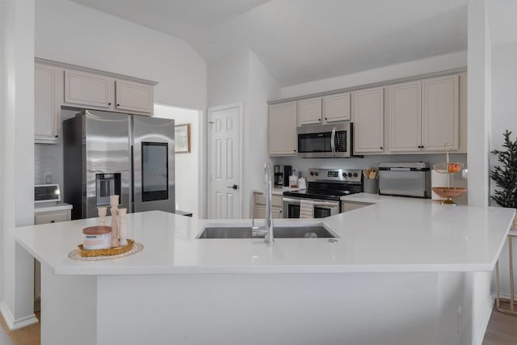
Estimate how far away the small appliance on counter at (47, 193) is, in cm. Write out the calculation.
Edge pixels: (34, 193), (60, 193)
Actual size ≈ 24.3 cm
Size in the image = 60 - 34 = 26 px
Focal length ≈ 320 px
Depth = focal length · actual size / size in the image = 320 · 24.3 / 26 = 299.1 cm
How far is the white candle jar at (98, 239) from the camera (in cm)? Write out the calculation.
Edge pixels: (82, 237), (111, 237)
Actual size ≈ 11.2 cm
Size in the image = 111 - 82 = 29 px
Depth = focal length · actual size / size in the image = 320 · 11.2 / 29 = 123.6 cm
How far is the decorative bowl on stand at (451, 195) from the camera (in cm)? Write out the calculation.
Edge pixels: (432, 190), (466, 190)
Actual size ≈ 29.7 cm
Size in the image = 466 - 432 = 34 px
Depth = focal length · actual size / size in the image = 320 · 29.7 / 34 = 279.5 cm
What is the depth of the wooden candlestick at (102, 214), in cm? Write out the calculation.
Edge pixels: (102, 206), (101, 225)
Actual size ≈ 7.7 cm
Size in the image = √((102 - 101)² + (225 - 206)²) = 19 px
Depth = focal length · actual size / size in the image = 320 · 7.7 / 19 = 129.7 cm
